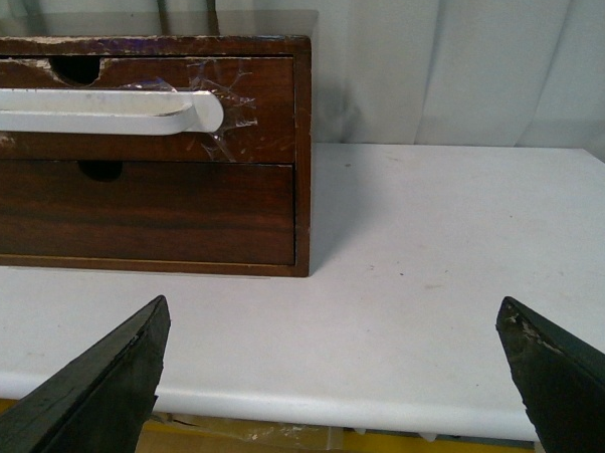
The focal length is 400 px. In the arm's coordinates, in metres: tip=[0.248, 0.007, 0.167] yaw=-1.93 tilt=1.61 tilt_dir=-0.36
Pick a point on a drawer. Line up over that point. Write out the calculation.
Drawer: pixel (61, 212)
Where the gripper would land: below the image
Error right in the image ≈ -0.223 m
Error up in the image ≈ 0.244 m
Image right, in the arm's axes = (cos(yaw), sin(yaw)) = (cos(-1.93), sin(-1.93)) = (-0.352, -0.936)
Image up, in the arm's axes = (-sin(yaw), cos(yaw)) = (0.936, -0.352)
Move = error right * image right + error up * image up = -0.223 * (-0.352, -0.936) + 0.244 * (0.936, -0.352) = (0.307, 0.123) m
Goal = tip + move = (0.248, 0.007) + (0.307, 0.123) = (0.555, 0.130) m
Length of the move = sqrt(0.307^2 + 0.123^2) = 0.331 m
Lined up before moving (within 0.02 m)? 0.331 >= 0.02, so no
